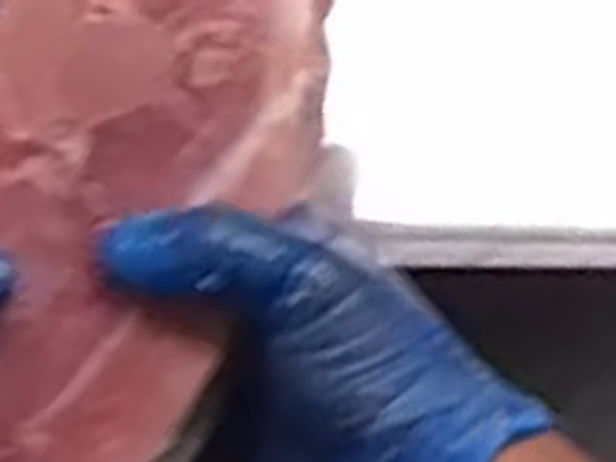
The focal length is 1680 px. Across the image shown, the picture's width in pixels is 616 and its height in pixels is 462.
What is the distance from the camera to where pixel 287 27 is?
48.2cm

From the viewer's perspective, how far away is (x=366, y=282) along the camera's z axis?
46.5cm

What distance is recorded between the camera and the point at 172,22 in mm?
470

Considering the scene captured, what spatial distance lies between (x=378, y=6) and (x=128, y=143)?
0.740 feet

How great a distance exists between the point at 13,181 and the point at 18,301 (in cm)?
3.2

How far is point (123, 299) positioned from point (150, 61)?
0.218ft

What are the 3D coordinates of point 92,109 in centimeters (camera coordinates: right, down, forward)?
(-5.9, -3.4, 46.4)

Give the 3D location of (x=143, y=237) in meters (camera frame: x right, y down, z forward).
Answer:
(-0.044, 0.002, 0.457)

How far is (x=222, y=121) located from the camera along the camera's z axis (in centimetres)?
47.3

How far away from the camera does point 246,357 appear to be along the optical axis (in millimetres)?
478

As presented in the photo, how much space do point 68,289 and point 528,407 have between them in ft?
0.427

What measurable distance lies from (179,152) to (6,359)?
73 mm

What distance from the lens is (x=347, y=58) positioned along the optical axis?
66.8 cm

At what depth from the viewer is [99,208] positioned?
1.519 feet

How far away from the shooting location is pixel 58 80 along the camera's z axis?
460mm

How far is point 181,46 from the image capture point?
47.2cm

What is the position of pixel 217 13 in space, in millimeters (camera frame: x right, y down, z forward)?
(-26, -62, 476)

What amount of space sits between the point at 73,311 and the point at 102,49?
72 mm
